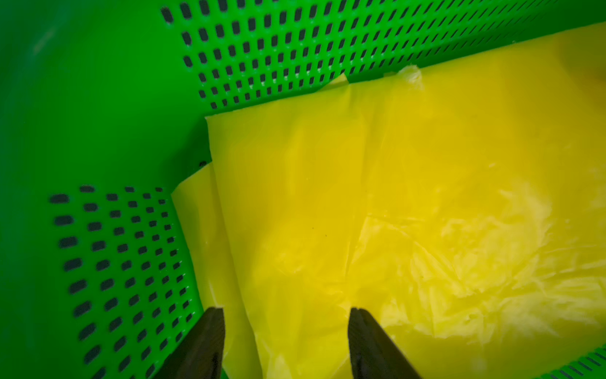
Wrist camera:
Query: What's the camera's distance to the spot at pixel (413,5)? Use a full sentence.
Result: Seen from the camera, the spot at pixel (413,5) lies at a depth of 0.139 m.
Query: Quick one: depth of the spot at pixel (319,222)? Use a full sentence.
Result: The camera depth at the spot at pixel (319,222) is 0.141 m.
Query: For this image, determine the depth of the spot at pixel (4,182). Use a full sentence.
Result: From the lens, the spot at pixel (4,182) is about 0.065 m away.
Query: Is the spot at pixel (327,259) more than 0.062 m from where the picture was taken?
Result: yes
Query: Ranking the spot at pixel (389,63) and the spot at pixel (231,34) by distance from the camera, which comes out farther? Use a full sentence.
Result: Checking the spot at pixel (389,63) against the spot at pixel (231,34), the farther from the camera turns out to be the spot at pixel (389,63).
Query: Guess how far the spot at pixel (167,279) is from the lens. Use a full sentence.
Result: Seen from the camera, the spot at pixel (167,279) lies at a depth of 0.139 m.
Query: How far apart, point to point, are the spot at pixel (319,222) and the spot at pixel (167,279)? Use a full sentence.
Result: The Euclidean distance from the spot at pixel (319,222) to the spot at pixel (167,279) measures 0.094 m.
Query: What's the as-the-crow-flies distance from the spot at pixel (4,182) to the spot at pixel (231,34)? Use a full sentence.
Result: Taking depth into account, the spot at pixel (4,182) and the spot at pixel (231,34) are 0.097 m apart.
